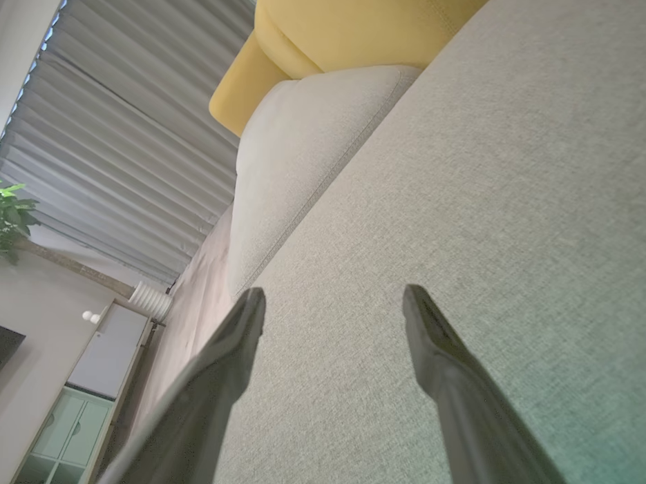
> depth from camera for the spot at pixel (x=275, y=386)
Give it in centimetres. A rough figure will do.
24
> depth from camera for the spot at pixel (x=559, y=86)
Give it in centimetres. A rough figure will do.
19
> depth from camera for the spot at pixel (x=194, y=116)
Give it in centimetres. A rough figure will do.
344
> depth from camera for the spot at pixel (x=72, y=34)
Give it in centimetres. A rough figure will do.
298
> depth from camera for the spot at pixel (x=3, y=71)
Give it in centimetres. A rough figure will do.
287
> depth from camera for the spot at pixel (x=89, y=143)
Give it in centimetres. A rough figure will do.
334
